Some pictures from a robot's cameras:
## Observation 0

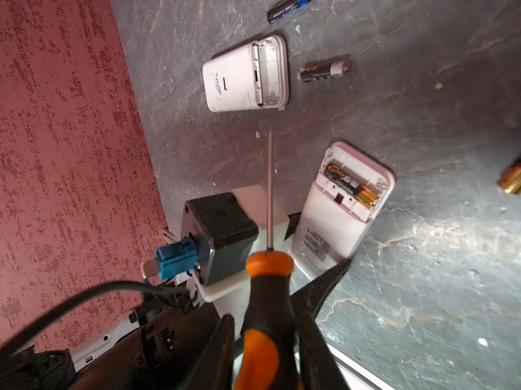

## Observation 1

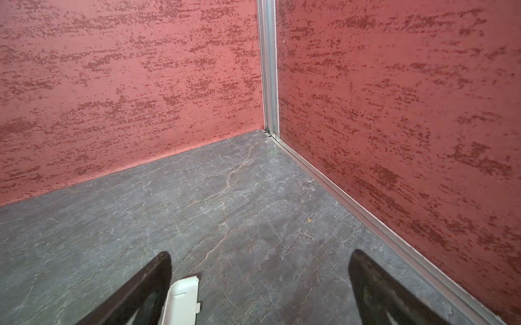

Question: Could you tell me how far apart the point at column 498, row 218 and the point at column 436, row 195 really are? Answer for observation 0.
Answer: around 30 millimeters

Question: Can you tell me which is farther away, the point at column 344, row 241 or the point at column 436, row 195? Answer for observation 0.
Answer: the point at column 344, row 241

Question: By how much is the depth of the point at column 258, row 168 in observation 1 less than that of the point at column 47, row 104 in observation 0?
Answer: 180 millimeters

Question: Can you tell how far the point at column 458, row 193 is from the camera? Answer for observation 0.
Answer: around 140 millimeters

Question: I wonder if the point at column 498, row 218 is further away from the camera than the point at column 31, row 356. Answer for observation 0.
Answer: no

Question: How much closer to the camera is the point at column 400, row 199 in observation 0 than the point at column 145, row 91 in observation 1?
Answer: 227 millimeters

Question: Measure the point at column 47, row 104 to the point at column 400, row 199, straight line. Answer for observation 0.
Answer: around 719 millimeters

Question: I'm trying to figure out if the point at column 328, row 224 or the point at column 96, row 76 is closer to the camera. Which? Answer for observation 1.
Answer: the point at column 328, row 224

